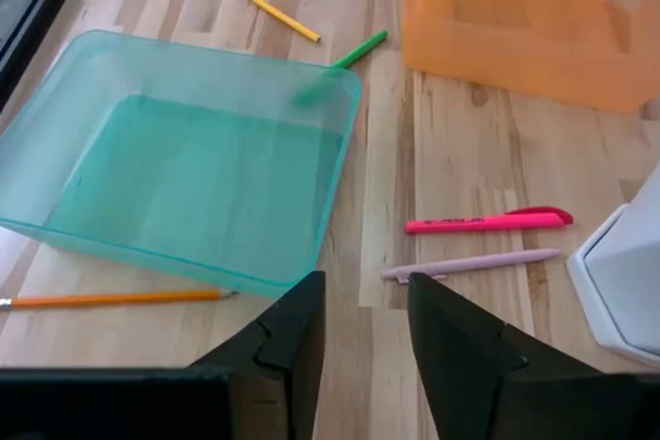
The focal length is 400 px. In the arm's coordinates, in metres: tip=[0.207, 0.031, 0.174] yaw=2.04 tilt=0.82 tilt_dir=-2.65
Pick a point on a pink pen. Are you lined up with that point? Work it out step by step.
Pink pen: pixel (488, 220)
Spot straight below the gripper: (357, 373)
Offset right in the image ≈ 0.108 m
Offset up in the image ≈ 0.117 m
Image right, in the arm's axes = (cos(yaw), sin(yaw)) = (cos(2.04), sin(2.04)) = (-0.452, 0.892)
Image up, in the arm's axes = (-sin(yaw), cos(yaw)) = (-0.892, -0.452)
Move = offset right · image right + offset up · image up = 0.108 · (-0.452, 0.892) + 0.117 · (-0.892, -0.452) = (-0.153, 0.043) m
New position = tip + move = (0.207, 0.031) + (-0.153, 0.043) = (0.054, 0.074) m
Length of the move = √((-0.153)² + 0.043²) = 0.159 m
Lined up (within 0.02 m)? 0.159 ≥ 0.02, so no
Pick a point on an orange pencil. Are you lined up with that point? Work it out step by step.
Orange pencil: pixel (109, 297)
Spot straight below the gripper: (357, 373)
Offset right in the image ≈ -0.191 m
Offset up in the image ≈ 0.054 m
Image right, in the arm's axes = (cos(yaw), sin(yaw)) = (cos(2.04), sin(2.04)) = (-0.452, 0.892)
Image up, in the arm's axes = (-sin(yaw), cos(yaw)) = (-0.892, -0.452)
Move = offset right · image right + offset up · image up = -0.191 · (-0.452, 0.892) + 0.054 · (-0.892, -0.452) = (0.038, -0.195) m
New position = tip + move = (0.207, 0.031) + (0.038, -0.195) = (0.245, -0.164) m
Length of the move = √(0.038² + (-0.195)²) = 0.199 m
Lined up (within 0.02 m)? 0.199 ≥ 0.02, so no
